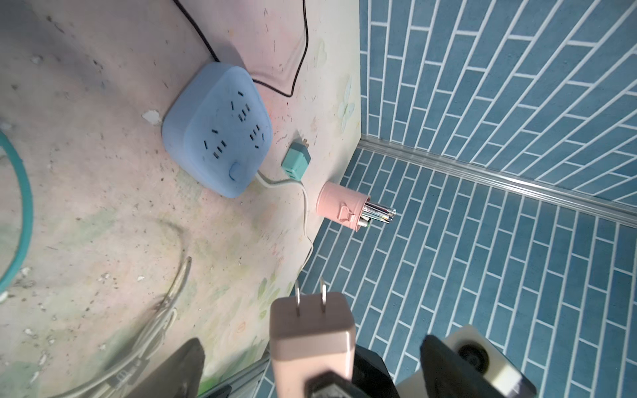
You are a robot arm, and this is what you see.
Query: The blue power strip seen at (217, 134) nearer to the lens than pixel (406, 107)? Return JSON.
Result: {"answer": true}
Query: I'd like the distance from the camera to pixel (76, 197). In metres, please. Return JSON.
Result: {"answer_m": 0.149}
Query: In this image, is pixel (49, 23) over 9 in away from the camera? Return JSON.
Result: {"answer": false}
